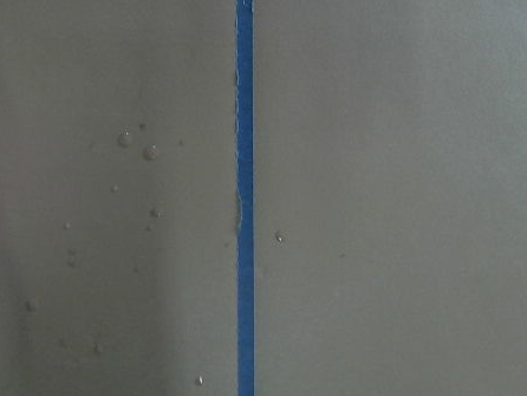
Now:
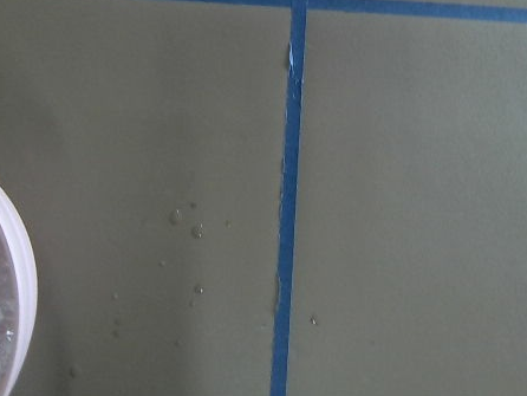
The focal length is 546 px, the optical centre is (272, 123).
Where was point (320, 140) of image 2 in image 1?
[275, 48]
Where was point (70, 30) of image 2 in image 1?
out of view
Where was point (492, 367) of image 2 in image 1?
[467, 275]
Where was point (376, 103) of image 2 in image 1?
[333, 5]
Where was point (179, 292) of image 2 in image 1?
[134, 218]
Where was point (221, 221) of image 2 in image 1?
[174, 141]
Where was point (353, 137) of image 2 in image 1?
[311, 43]
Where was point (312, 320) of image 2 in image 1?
[277, 239]
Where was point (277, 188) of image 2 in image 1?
[231, 103]
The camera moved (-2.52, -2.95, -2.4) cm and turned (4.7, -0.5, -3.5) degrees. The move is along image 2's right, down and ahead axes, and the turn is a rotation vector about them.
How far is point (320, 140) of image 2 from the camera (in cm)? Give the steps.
Same point in image 1: (275, 48)
Lens distortion: small
With the camera's turn undone = (275, 48) rotated by (-4.7, 0.5, 3.5) degrees = (283, 94)
Parallax in y = 94 − 140 = -46 px
Pixels from centre = 94 − 123 = -29 px
Depth = (focal length × move down − pixels from centre × move ahead) / parallax = (546 × (-2.95) − (-29) × (-2.4)) / (-46) = (-1610.7 − 69.6) / (-46) = -1680.3 / (-46) = 36.5 cm
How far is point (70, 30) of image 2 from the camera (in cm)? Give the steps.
Same point in image 1: out of view, so can't triangulate
Depth ≈ 36.2 cm
